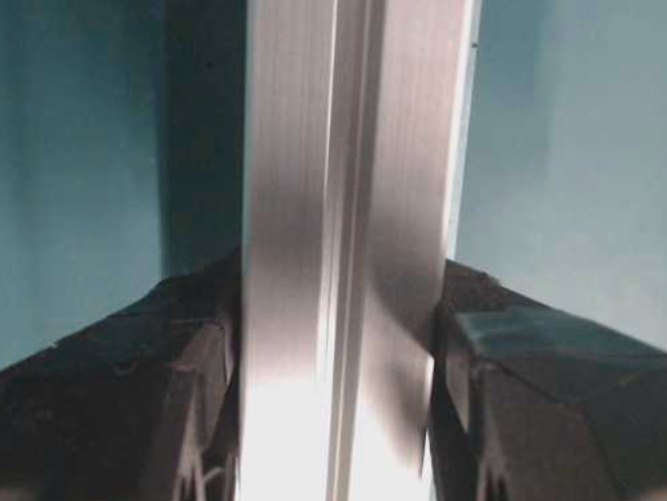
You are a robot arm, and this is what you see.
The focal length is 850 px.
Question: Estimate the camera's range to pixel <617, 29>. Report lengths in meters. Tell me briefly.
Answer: In camera coordinates, pixel <617, 29> has a depth of 0.17 meters.

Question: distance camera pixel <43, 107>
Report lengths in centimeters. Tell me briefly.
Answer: Pixel <43, 107> lies at roughly 18 centimeters from the camera.

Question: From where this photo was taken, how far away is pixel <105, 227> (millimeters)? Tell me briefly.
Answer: The camera is separated from pixel <105, 227> by 191 millimeters.

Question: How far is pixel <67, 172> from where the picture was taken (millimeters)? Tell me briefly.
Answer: Along the camera's viewing axis, pixel <67, 172> is 186 millimeters out.

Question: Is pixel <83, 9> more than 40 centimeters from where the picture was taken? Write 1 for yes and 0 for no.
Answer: 0

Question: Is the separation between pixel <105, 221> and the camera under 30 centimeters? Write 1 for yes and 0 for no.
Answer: 1

